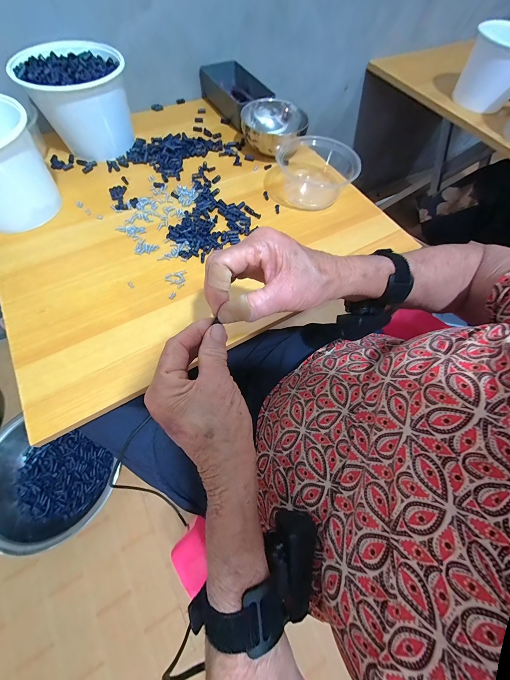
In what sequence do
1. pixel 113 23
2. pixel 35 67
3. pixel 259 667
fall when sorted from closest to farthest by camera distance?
pixel 259 667
pixel 35 67
pixel 113 23

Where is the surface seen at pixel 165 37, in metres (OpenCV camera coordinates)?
(-0.170, -0.576, 0.474)

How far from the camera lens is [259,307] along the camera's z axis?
0.203m

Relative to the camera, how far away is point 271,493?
265 mm

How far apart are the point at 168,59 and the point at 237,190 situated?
337mm

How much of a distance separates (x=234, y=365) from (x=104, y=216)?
32.4cm

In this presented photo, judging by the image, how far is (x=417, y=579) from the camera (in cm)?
15.7

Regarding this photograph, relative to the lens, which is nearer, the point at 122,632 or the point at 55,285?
the point at 55,285

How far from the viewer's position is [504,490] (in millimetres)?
149

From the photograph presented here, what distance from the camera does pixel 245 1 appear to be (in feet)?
1.620

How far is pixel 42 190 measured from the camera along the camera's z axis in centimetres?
38.2

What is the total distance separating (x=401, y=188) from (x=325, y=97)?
0.809 m

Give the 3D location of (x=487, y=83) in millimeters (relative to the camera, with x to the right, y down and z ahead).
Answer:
(543, -598, 577)

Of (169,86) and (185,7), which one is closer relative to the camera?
(185,7)

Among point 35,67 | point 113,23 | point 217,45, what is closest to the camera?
point 35,67

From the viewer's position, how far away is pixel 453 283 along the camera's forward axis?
27.6 centimetres

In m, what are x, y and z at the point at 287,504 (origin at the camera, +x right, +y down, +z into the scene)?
(0.032, 0.162, 0.247)

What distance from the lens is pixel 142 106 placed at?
55.8cm

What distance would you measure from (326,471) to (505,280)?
9.85 inches

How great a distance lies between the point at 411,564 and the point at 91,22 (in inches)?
32.71

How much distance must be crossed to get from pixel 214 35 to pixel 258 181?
13.47 inches

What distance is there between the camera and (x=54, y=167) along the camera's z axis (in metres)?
0.453

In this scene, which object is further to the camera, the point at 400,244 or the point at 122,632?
the point at 122,632
